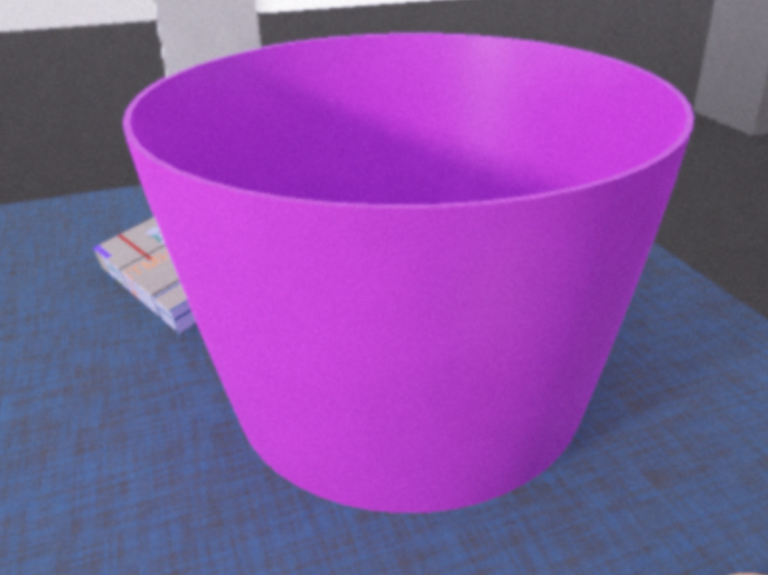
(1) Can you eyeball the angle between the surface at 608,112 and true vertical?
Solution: around 8 degrees
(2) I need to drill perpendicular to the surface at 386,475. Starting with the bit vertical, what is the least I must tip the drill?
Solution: around 80 degrees
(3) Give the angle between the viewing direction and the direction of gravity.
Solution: around 58 degrees
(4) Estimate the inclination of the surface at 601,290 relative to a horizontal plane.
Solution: around 81 degrees
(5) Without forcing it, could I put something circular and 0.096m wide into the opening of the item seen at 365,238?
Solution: yes
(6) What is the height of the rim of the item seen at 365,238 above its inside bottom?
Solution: around 0.129m
